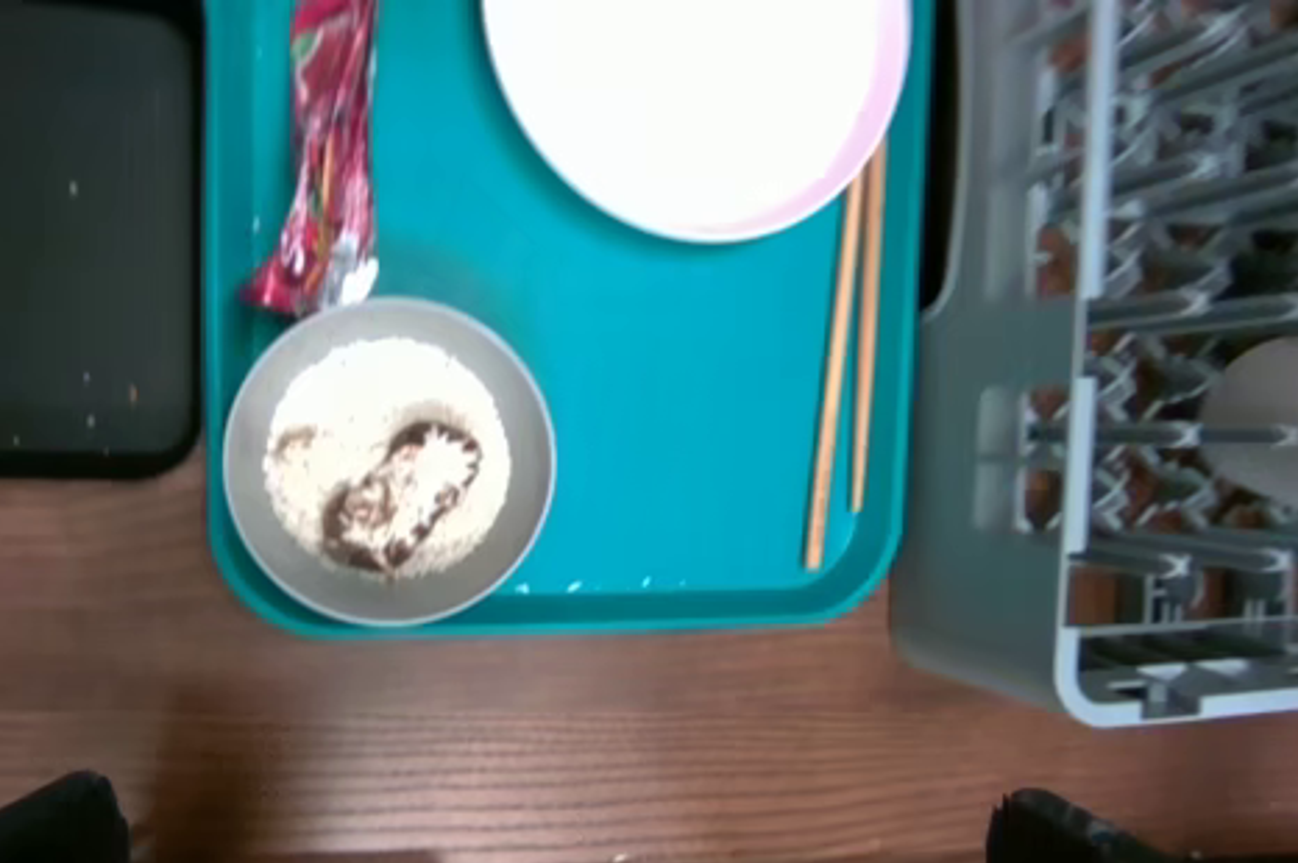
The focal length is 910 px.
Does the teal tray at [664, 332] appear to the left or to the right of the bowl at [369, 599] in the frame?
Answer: Right.
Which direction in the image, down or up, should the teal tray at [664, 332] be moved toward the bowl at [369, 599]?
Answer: Down.
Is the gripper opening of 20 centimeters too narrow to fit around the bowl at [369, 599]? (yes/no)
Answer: No.
